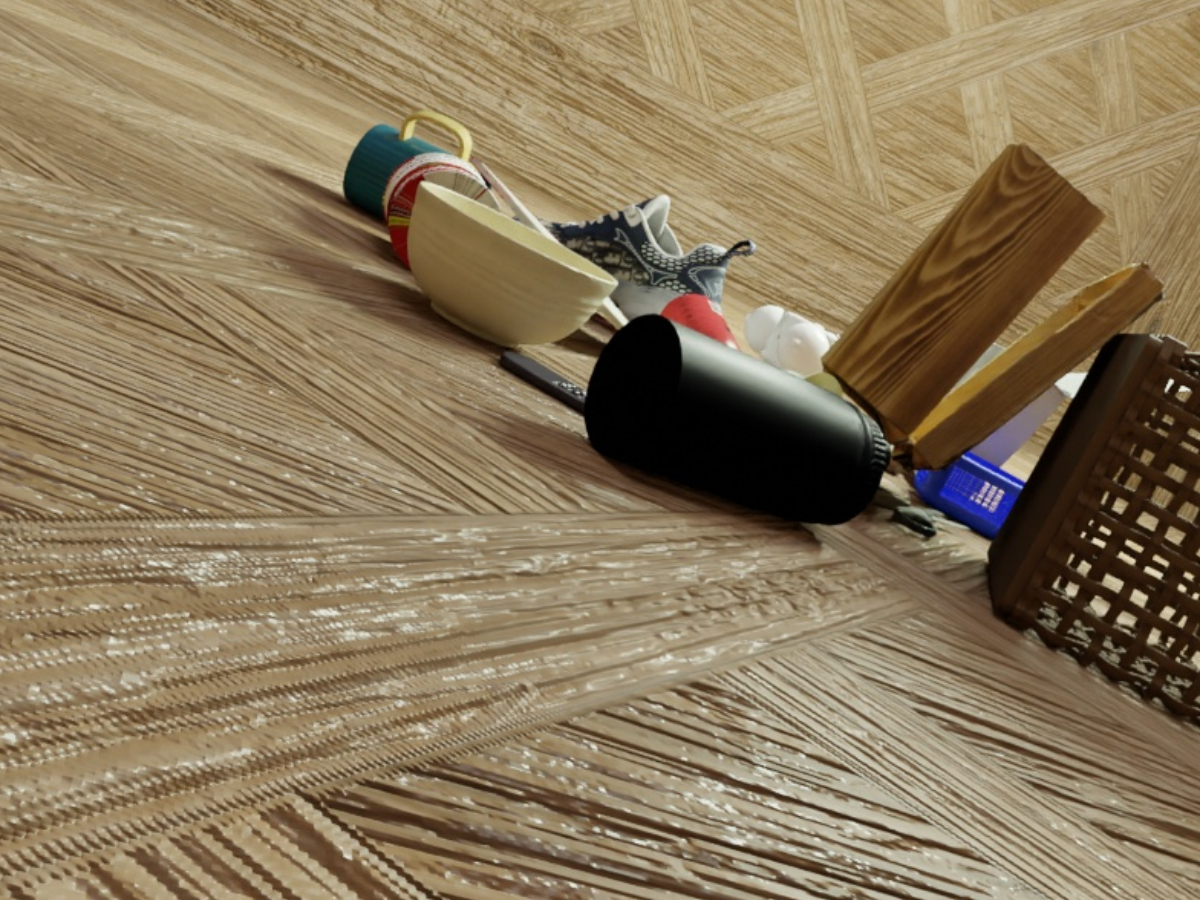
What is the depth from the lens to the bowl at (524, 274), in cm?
97.7
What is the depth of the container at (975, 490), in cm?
134.7
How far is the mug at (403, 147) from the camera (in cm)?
125.7
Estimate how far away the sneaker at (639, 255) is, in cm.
138.0
